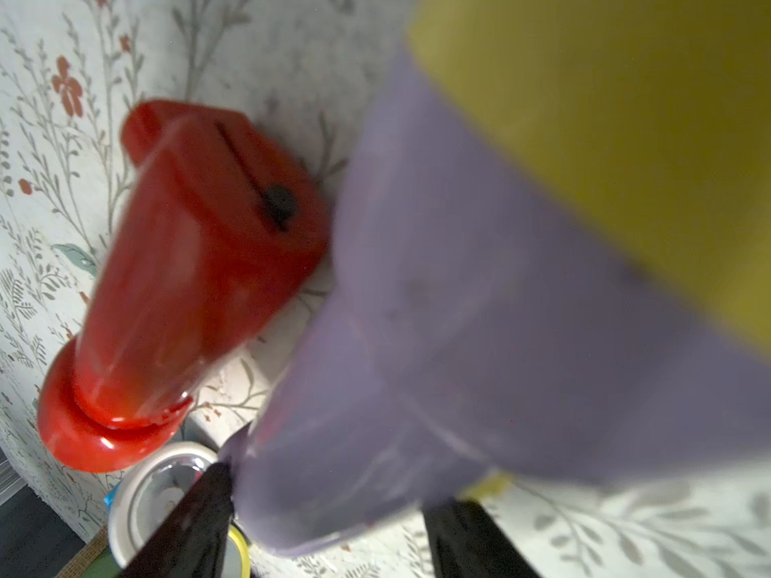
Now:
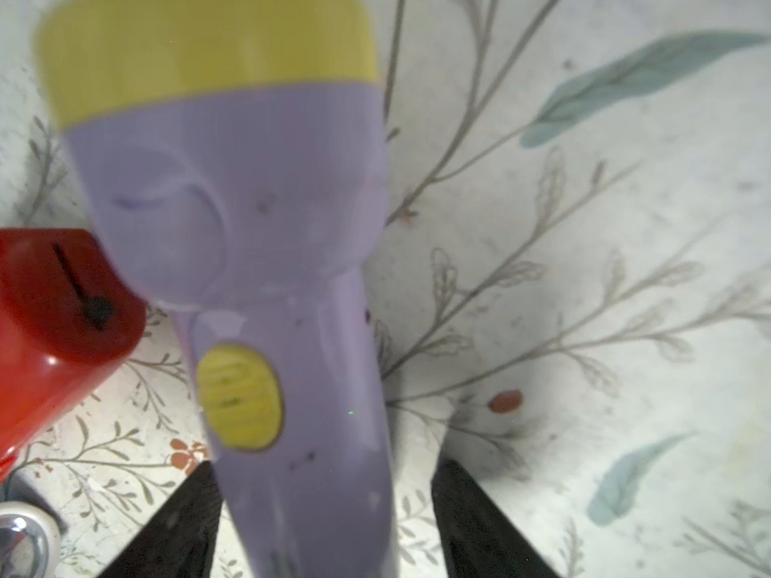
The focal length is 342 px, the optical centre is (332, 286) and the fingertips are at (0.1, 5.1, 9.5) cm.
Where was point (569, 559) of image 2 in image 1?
out of view
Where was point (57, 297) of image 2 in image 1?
[231, 180]
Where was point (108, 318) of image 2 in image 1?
[292, 211]
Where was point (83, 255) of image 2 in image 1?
[248, 138]
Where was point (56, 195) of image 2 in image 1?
[207, 80]
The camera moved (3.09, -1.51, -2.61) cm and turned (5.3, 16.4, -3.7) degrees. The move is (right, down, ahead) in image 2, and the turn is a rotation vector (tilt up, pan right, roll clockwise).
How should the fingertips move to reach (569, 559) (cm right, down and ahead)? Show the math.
In image 1: out of view, so can't triangulate
Estimated depth ~ 9.4 cm
Right of the camera ~ 6.5 cm
Down from the camera ~ 7.0 cm
Offset = (right, down, depth) - fingertips = (6.5, 7.0, 9.4) - (0.1, 5.1, 9.5) = (6.4, 1.9, -0.1) cm
Between the fingers? no
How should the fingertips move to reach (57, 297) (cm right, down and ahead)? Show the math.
In image 1: (231, 180)
Lens distortion: small
Corrected for the turn = (231, 180) rotated by (-5.3, -16.4, 3.7) degrees = (123, 192)
Disparity in y = 192 - 297 = -105 px
Pixels from centre = 192 - 286 = -94 px
Depth = (focal length * move down - pixels from centre * move ahead) / disparity = (342 * (-1.51) - (-94) * (-2.61)) / (-105) = (-516.42 - 245.34) / (-105) = -761.76 / (-105) = 7.3 cm
Right of the camera = (x - centre x) * depth / focal length = (57 - 332) * 7.3 / 342 = -5.9 cm
Down from the camera = (y - centre y) * depth / focal length = (297 - 286) * 7.3 / 342 = 0.2 cm
Offset = (right, down, depth) - fingertips = (-5.9, 0.2, 7.3) - (0.1, 5.1, 9.5) = (-6.0, -4.9, -2.2) cm
Between the fingers? no
